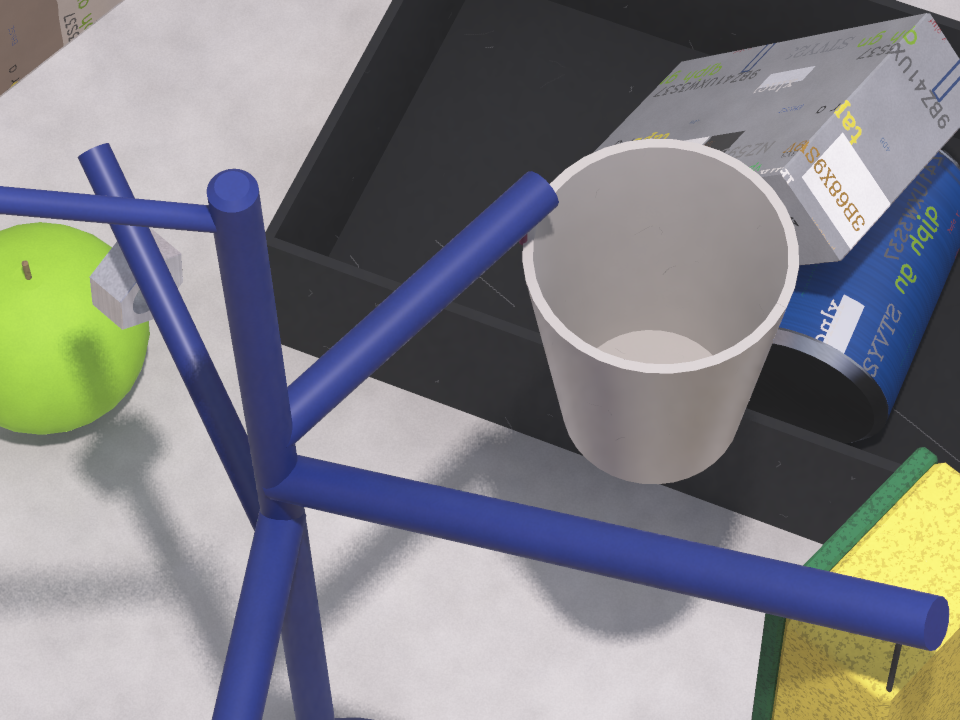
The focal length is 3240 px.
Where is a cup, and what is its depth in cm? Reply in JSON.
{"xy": [659, 295], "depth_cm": 98.9}
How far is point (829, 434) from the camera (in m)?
1.250
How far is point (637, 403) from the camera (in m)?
0.921
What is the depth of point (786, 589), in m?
0.799
